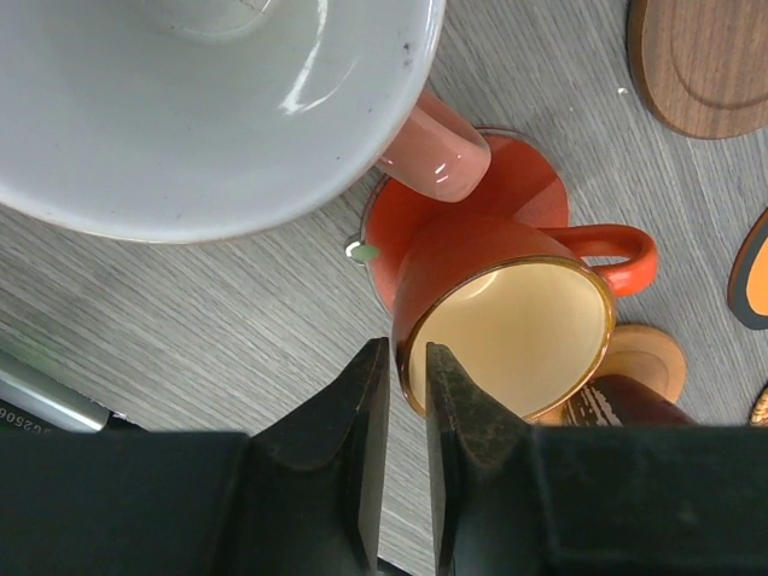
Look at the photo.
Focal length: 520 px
1. Is an orange cup in the frame?
Yes
2. Locate a red coaster with one point. Write "skip" for anything that's not in the picture.
(518, 182)
